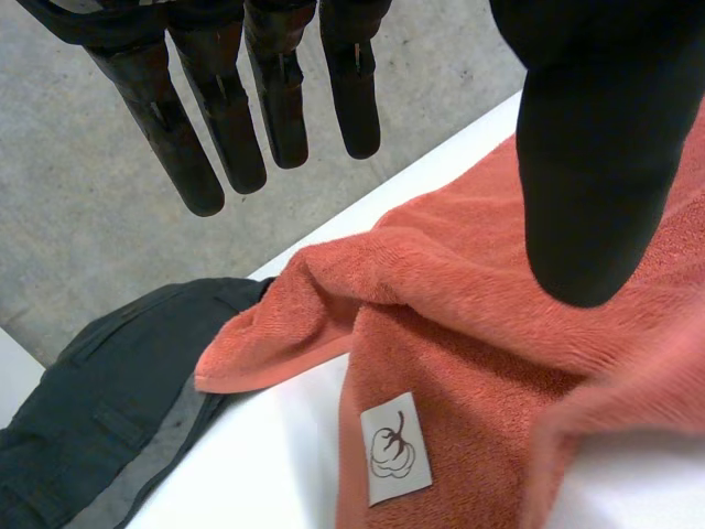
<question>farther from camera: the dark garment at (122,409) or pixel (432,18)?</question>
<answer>pixel (432,18)</answer>
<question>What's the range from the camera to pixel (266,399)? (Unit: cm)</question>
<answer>33.0 cm</answer>
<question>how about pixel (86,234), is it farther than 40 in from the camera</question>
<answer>no</answer>
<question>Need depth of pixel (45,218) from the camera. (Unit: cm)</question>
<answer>56.3 cm</answer>
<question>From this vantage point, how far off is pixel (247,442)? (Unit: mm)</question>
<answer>297 mm</answer>
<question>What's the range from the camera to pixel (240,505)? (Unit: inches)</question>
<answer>9.9 in</answer>
